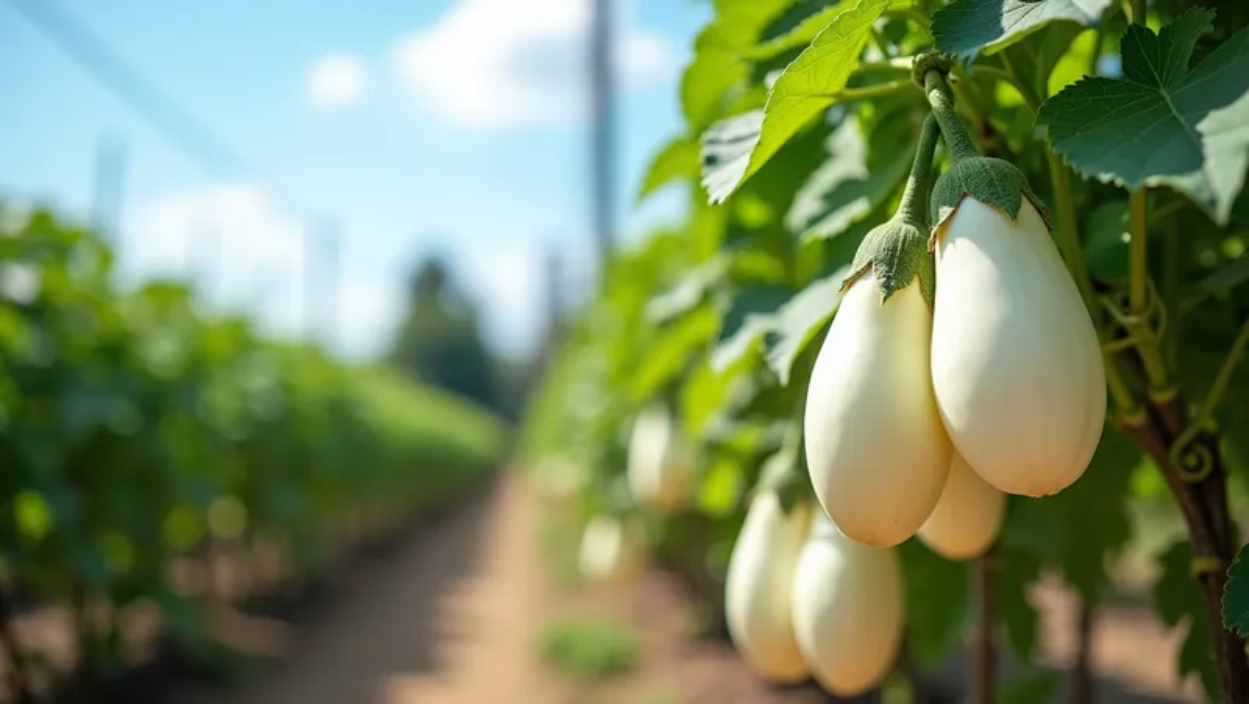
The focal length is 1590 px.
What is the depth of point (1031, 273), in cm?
69.7
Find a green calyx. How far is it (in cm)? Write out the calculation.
Position in the image: (903, 233)
Edge pixels: (882, 303), (934, 119)
Span in pixels = √((934 − 882)² + (303 − 119)²) = 191 px
Actual span ≈ 8.8 cm
Depth = focal length × actual span / span in pixels = 1590 × 8.8 / 191 = 73.3 cm
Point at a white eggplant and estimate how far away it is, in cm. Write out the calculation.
Position in the image: (1014, 353)
Edge pixels: (982, 203), (1045, 494)
Span in pixels = √((1045 − 982)² + (494 − 203)²) = 298 px
Actual span ≈ 12.9 cm
Depth = focal length × actual span / span in pixels = 1590 × 12.9 / 298 = 68.8 cm
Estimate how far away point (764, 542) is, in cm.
101.6
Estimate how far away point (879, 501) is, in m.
0.71
